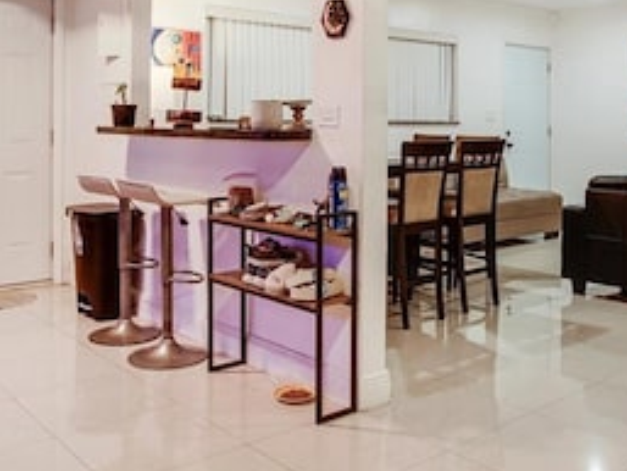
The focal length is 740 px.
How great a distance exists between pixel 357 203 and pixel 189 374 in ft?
4.08

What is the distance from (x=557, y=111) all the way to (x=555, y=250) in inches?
105

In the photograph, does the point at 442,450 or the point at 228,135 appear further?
the point at 228,135

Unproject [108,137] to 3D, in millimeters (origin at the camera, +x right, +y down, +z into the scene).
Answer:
(-1373, -675, 5021)

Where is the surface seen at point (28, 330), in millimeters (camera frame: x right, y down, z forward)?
(-1601, 512, 4378)

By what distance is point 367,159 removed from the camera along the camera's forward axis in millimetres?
2984

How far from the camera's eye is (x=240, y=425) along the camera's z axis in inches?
119

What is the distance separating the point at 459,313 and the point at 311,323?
151 cm

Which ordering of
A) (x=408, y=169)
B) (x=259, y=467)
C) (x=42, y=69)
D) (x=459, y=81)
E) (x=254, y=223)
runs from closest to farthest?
1. (x=259, y=467)
2. (x=254, y=223)
3. (x=408, y=169)
4. (x=42, y=69)
5. (x=459, y=81)

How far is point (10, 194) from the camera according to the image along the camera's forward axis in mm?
5324

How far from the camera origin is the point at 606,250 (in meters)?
4.78

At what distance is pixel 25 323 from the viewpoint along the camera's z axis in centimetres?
453

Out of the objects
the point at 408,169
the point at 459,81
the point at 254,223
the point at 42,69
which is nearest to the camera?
the point at 254,223

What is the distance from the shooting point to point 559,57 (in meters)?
8.57

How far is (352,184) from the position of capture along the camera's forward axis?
3006 mm

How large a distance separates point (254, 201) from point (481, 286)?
2339mm

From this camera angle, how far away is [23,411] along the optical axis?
10.5 ft

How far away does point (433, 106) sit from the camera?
7.39 metres

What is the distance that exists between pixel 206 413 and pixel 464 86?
541cm

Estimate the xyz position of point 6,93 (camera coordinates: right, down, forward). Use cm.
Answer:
(-214, -101, 520)

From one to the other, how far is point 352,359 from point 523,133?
5.96 m

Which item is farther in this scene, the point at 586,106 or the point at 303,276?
the point at 586,106

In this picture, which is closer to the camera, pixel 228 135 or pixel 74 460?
pixel 74 460
